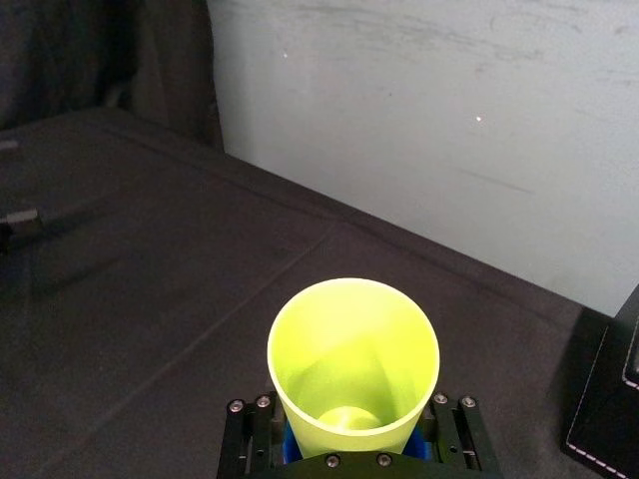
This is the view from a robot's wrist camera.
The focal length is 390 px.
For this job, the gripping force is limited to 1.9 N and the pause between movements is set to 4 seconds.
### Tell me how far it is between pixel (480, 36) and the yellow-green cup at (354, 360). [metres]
approx. 0.531 m

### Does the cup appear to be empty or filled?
The cup appears to be empty.

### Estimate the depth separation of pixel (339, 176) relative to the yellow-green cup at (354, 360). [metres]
approx. 0.656 m

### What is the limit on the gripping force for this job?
1.9 N

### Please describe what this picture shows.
A yellow-green cup is held by a black gripper above a dark, cloth-like surface, with a pale grey panel behind it and a black object with light stitching at the right edge.

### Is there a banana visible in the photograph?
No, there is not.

